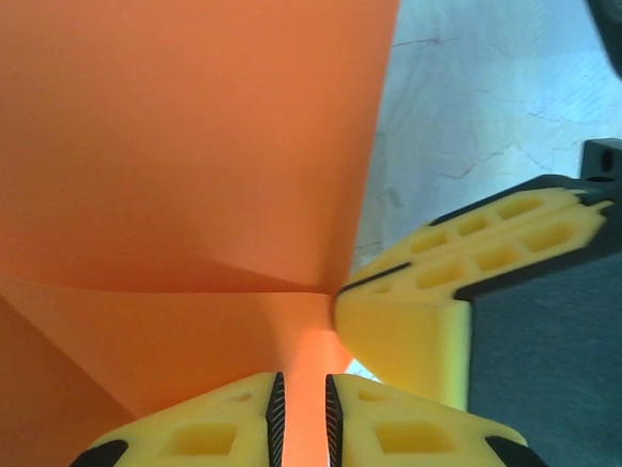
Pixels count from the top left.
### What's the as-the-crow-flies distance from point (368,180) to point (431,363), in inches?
Best guess: 2.2 inches.

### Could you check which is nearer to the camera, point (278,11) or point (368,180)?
It looks like point (278,11) is nearer.

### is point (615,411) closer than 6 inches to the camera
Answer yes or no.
yes

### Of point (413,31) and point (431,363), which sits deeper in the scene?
Point (413,31) lies farther out.

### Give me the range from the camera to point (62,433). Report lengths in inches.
The depth is 3.0 inches.

